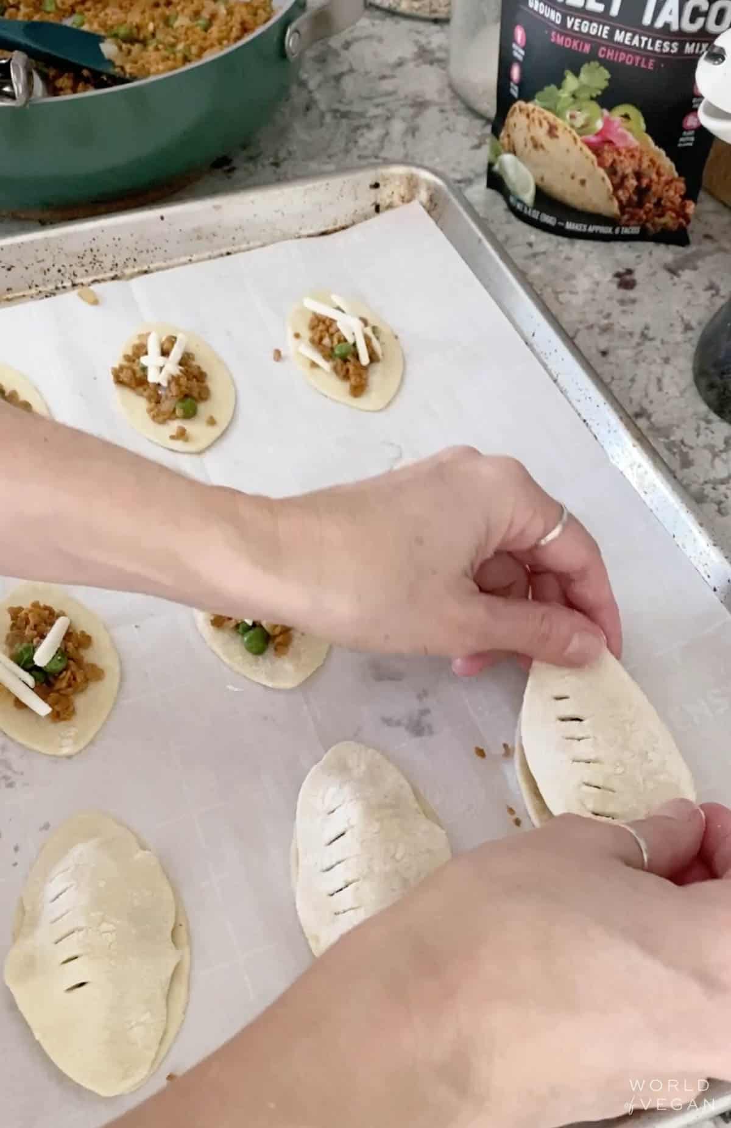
gripper aperture needed for the uncooked pastry dough oval at (x=359, y=842)? A rough figure will do. Reply in plain English. About 6cm across.
What distance is the uncooked pastry dough oval at (x=359, y=842) from the camera at? A rough figure will do. Reply in plain English. 59cm or so.
